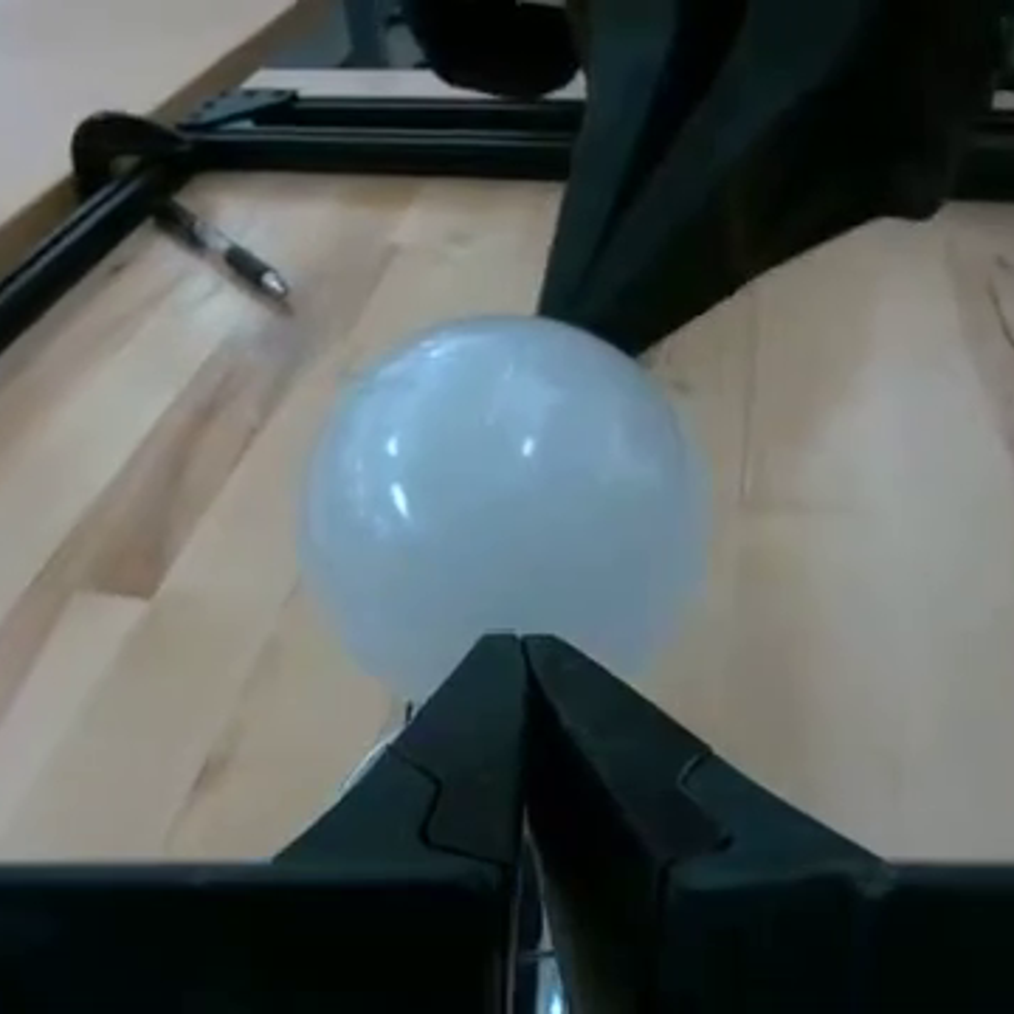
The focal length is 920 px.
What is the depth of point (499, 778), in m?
0.069
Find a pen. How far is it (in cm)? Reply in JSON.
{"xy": [190, 226], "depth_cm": 49.3}
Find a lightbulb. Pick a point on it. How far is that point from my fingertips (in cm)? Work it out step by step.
Where the fingertips would meet: at (523, 675), depth ~ 11.0 cm
Lightbulb: at (502, 516), depth ~ 11.8 cm
Forward = object depth - fingertip depth = 11.8 - 11.0 = 0.8 cm
Right of the fingertips ~ -0.2 cm
Down from the fingertips ~ -1.9 cm
Distance = sqrt(forward**2 + right**2 + down**2) = sqrt(0.8**2 + (-0.2)**2 + (-1.9)**2) = 2.1 cm
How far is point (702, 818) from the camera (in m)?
0.063
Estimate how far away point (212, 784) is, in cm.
24.9
